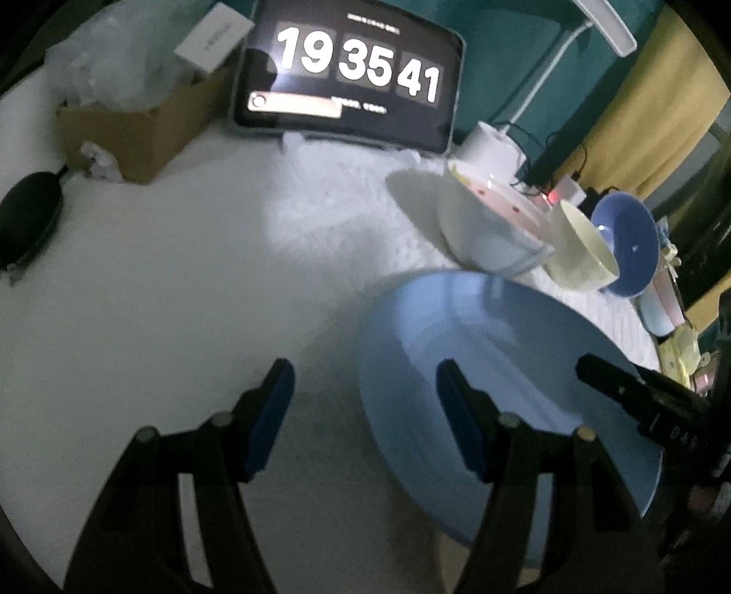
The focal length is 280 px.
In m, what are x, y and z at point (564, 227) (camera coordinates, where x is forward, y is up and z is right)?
(0.239, 0.073, 0.217)

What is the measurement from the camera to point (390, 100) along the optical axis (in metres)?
0.245

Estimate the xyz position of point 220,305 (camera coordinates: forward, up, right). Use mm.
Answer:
(137, -6, -77)

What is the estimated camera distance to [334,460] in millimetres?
116

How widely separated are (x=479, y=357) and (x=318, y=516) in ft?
0.442

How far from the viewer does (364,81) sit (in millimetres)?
224

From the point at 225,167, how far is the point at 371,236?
135 millimetres

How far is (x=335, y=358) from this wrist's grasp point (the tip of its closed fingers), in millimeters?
20

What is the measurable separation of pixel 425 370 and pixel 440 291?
0.057 metres

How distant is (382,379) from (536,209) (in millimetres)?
223

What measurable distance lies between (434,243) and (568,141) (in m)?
0.396

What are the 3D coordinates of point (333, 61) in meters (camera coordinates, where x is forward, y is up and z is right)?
(0.201, 0.226, -0.029)

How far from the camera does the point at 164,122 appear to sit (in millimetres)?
134

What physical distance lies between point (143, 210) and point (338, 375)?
0.575 feet

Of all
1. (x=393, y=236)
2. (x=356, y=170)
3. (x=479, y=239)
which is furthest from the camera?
(x=356, y=170)

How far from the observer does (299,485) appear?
104mm

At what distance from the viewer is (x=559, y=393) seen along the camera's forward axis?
15.5cm

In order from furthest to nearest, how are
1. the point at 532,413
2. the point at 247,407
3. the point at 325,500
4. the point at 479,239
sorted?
the point at 479,239 > the point at 532,413 > the point at 325,500 > the point at 247,407

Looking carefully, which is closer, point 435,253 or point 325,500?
point 325,500

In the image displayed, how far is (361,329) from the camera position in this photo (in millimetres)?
160

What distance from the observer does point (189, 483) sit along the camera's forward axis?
3.37 inches

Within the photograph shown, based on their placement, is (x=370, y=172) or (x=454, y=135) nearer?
(x=370, y=172)

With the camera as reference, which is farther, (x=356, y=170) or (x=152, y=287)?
(x=356, y=170)

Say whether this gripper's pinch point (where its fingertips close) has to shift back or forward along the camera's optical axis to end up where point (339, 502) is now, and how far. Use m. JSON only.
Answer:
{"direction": "back", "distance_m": 0.026}

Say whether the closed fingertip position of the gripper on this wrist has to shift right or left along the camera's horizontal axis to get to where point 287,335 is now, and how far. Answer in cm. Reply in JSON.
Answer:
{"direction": "left", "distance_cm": 4.0}

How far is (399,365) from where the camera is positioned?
14.6 centimetres

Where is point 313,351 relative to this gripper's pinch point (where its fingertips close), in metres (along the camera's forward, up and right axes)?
(0.013, 0.006, -0.026)
